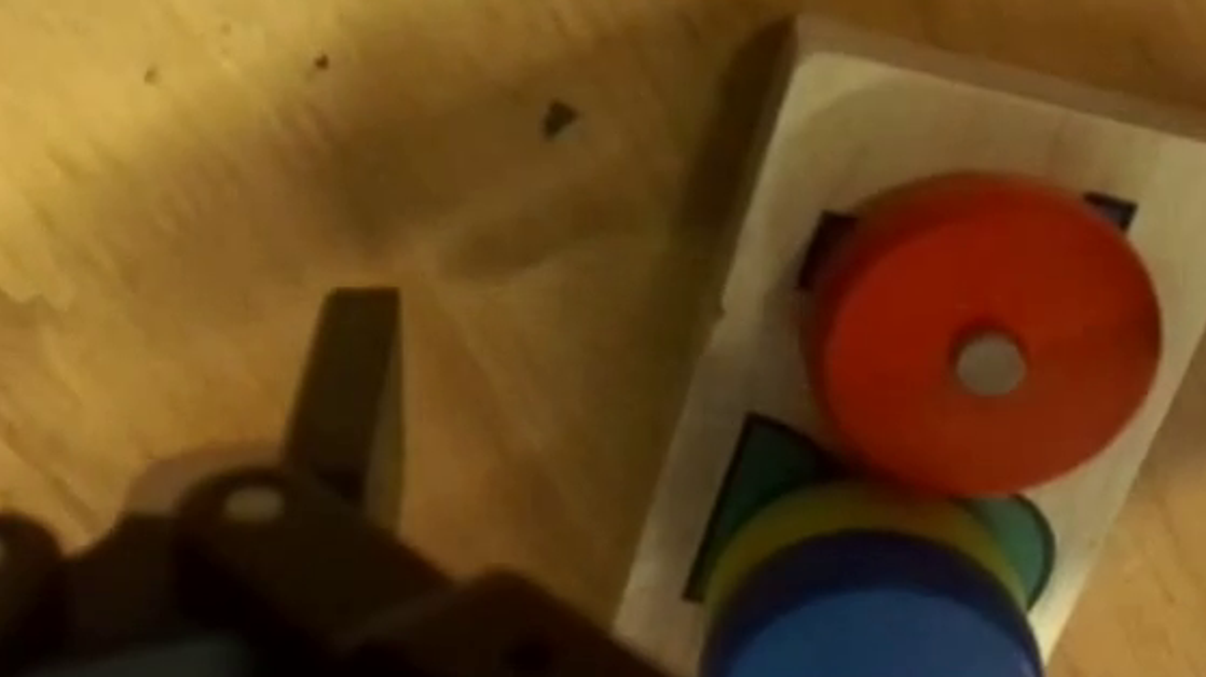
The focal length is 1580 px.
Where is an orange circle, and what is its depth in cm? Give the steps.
Location: (971, 257)
Edge pixels: (807, 336), (1159, 336)
Size in the image = 1159 - 807 = 352 px
Physical size ≈ 3.7 cm
Distance from the camera = focal length * physical size / size in the image = 1580 * 3.7 / 352 = 16.6 cm
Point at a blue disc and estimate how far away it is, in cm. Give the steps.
Location: (866, 613)
Edge pixels: (710, 627), (1023, 614)
Size in the image = sqrt((1023 - 710)^2 + (627 - 614)^2) = 313 px
Physical size ≈ 3.4 cm
Distance from the camera = focal length * physical size / size in the image = 1580 * 3.4 / 313 = 17.2 cm
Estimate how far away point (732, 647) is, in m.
0.174
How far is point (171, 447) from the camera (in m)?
0.206
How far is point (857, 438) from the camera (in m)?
0.172
